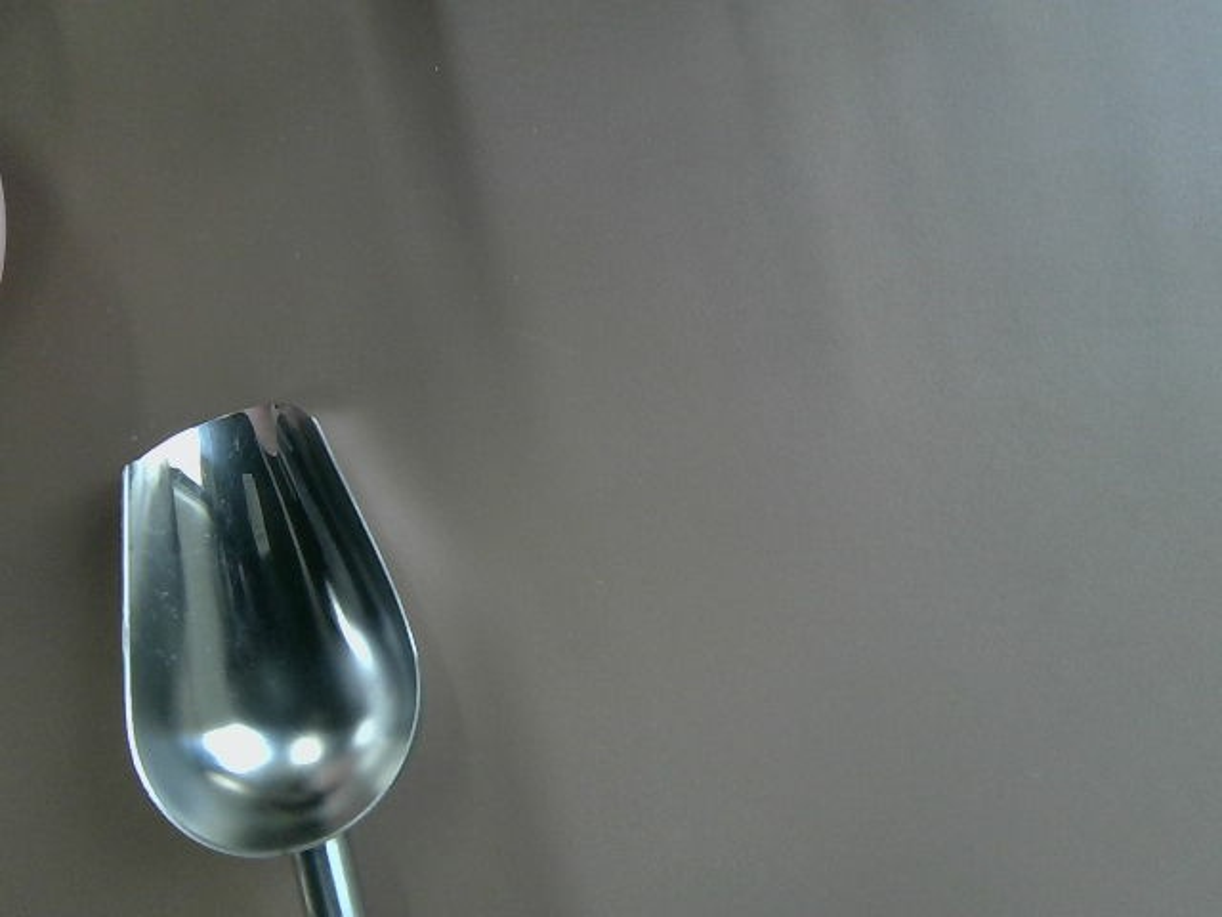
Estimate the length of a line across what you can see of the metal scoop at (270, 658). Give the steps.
Real size: about 14.8 cm
Edges: (265, 406), (274, 854)
Size in the image = sqrt((274 - 265)^2 + (854 - 406)^2) = 448 px
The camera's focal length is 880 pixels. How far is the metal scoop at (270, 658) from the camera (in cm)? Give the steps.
Distance from the camera = focal length * real size / size in the image = 880 * 14.8 / 448 = 29.1 cm
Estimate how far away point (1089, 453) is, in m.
0.320
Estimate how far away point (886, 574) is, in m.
0.322
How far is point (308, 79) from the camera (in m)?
0.319
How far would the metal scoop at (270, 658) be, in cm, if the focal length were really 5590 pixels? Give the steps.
Distance from the camera = focal length * real size / size in the image = 5590 * 14.8 / 448 = 184.7 cm
